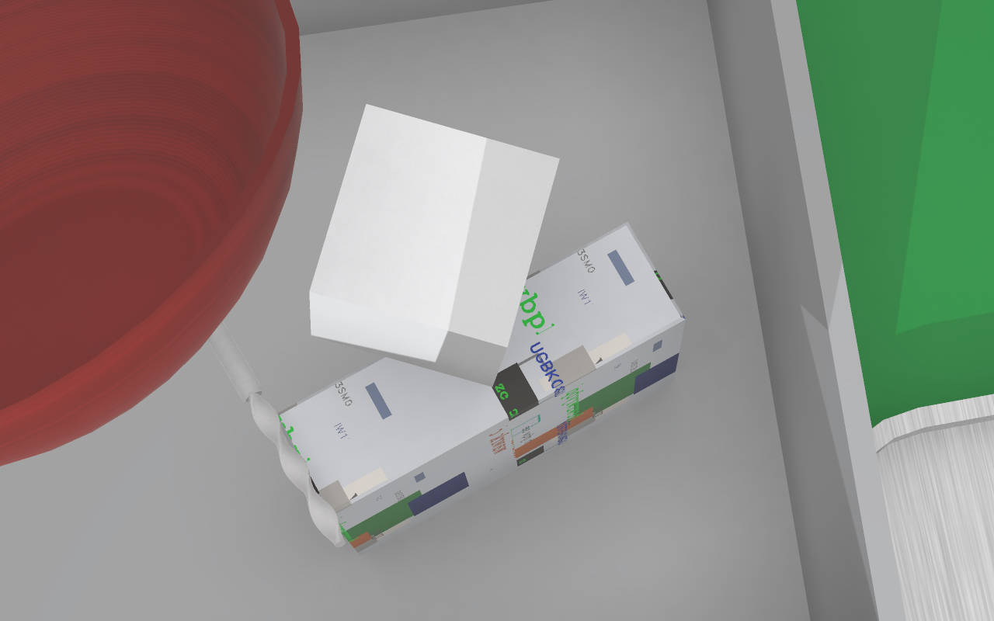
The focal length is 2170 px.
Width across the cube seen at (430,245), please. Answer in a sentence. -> A gripper closing on the cube seen at (430,245) needs an opening of about 0.042 m.
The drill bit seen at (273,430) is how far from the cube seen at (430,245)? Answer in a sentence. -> The real-world distance between the cube seen at (430,245) and the drill bit seen at (273,430) is approximately 0.064 m.
